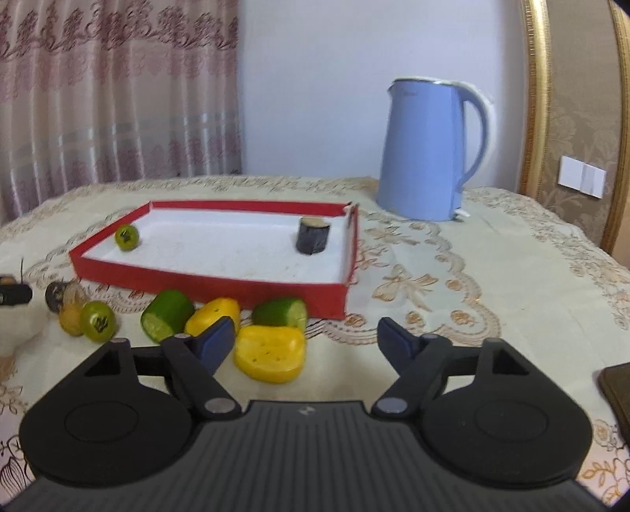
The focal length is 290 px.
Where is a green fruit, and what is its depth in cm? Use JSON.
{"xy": [280, 312], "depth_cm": 20.0}
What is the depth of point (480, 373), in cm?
6.3
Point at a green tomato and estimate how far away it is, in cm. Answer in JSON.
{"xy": [128, 237], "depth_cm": 31.9}
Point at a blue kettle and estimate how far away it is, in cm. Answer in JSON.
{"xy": [423, 175], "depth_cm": 41.9}
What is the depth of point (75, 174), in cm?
79.4
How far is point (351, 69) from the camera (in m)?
1.000
